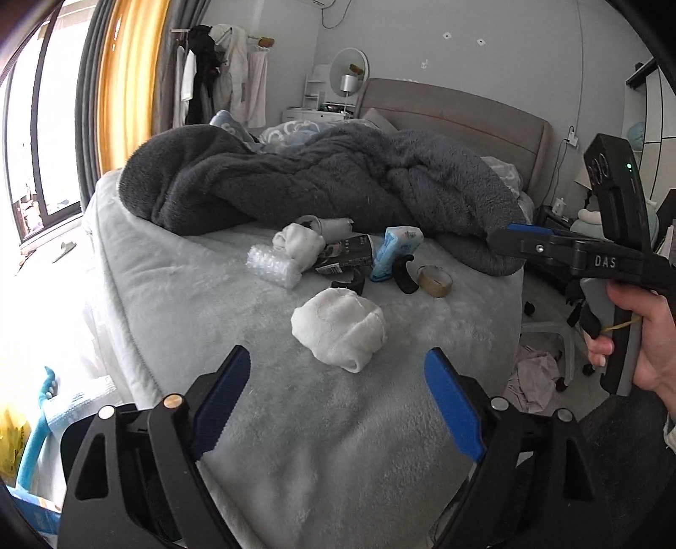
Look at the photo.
Q1. At what distance from the camera does point <409, 64> appear? No need to be exact. Tell me briefly.
A1. Estimated at 1582 mm.

Q2. How far away does point <295, 433> sit from the point where this was shot? No need to be exact. Tell me briefly.
A2. That's 152 mm.

Q3. Which lies at a shorter distance from the camera: point <377, 172> or point <536, 240>? Tell me briefly.
A3. Point <536, 240> is nearer.

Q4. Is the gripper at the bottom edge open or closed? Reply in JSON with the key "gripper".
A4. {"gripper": "open"}

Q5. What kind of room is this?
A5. A bedroom

Q6. how far away is the white wad near <339, 331> from the camera in this shot
No need to be exact. Tell me briefly.
A6. Estimated at 186 mm.

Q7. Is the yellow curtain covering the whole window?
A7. No, much of the window is uncovered.

